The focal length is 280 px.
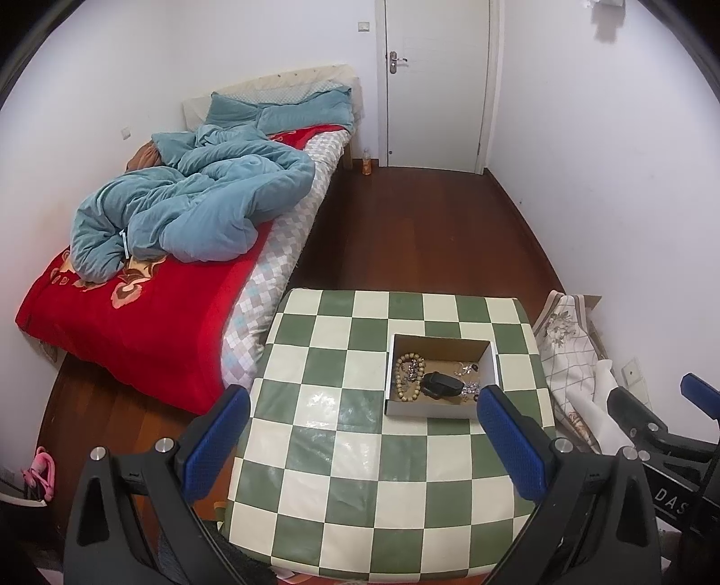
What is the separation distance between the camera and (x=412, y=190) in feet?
6.20

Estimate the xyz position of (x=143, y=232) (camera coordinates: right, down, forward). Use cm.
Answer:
(-68.5, -22.9, 63.9)

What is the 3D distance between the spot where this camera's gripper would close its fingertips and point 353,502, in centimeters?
34.4

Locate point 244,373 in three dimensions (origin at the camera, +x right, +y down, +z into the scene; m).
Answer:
(-0.244, 0.140, 0.522)

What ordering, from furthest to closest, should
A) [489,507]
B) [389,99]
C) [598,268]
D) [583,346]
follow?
[389,99], [598,268], [583,346], [489,507]

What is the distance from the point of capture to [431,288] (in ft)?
4.10

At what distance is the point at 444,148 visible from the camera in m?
2.01

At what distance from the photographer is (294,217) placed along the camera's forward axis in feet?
2.80

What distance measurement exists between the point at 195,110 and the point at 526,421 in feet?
9.40

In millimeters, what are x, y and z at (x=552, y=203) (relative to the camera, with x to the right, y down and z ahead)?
(1020, -548, 1151)

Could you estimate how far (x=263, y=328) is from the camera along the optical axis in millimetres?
596

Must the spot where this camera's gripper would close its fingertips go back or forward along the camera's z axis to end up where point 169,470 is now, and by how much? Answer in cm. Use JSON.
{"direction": "back", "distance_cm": 7.6}

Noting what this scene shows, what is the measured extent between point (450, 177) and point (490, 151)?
463 mm

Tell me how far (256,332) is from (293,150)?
0.65 m

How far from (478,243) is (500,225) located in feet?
1.05

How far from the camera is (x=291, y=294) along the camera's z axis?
631mm

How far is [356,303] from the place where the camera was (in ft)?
1.99

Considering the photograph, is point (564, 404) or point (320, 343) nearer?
point (320, 343)

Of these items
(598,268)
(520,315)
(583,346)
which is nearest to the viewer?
(520,315)

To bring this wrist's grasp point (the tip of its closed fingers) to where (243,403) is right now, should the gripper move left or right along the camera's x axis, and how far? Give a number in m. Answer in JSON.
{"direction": "left", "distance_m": 0.050}

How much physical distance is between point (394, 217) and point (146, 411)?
5.568ft

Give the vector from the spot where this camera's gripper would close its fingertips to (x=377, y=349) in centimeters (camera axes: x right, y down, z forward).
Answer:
(2.9, 5.0, 39.9)

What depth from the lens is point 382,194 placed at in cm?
185.0

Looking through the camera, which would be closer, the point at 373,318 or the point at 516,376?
the point at 516,376

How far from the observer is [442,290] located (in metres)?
1.24

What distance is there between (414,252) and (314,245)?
541mm

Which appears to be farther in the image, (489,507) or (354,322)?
(354,322)
